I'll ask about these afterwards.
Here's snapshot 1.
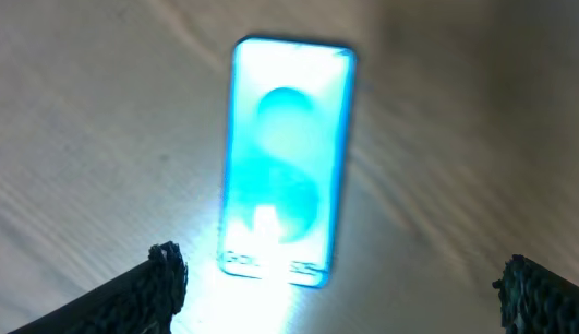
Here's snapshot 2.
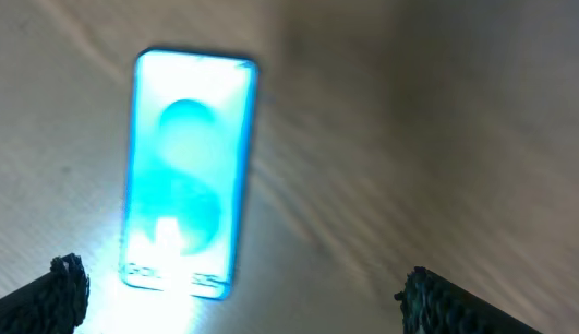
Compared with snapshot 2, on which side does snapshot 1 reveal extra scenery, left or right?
left
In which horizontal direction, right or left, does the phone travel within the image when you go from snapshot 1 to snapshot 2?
left
